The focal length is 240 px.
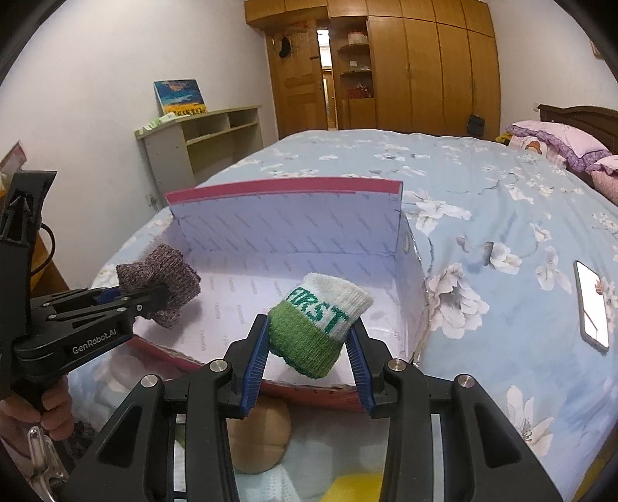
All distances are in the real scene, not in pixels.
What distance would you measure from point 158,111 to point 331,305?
185.5 centimetres

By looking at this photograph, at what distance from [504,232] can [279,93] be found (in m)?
3.504

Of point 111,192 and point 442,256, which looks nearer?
point 442,256

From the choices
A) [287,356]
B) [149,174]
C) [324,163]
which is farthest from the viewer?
[149,174]

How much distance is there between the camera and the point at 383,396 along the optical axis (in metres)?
0.066

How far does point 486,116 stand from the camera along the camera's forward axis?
183.5 cm

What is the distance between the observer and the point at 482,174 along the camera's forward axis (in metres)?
0.492

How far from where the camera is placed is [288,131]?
3.101 m

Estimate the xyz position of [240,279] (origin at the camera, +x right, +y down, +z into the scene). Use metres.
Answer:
(-0.074, 0.021, 0.247)

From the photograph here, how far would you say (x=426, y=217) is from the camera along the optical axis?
11.58 inches

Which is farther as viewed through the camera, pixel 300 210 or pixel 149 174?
pixel 149 174

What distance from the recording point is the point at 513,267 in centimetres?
20.9

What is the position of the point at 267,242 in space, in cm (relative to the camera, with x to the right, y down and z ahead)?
(-4.8, -2.0, 27.1)

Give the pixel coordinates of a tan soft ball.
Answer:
[259,436]

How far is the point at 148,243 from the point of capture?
338mm

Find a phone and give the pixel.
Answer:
[592, 305]

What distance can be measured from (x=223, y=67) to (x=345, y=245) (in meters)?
2.609

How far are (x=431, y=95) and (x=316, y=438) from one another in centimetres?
303.3

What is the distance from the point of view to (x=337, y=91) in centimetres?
258.9
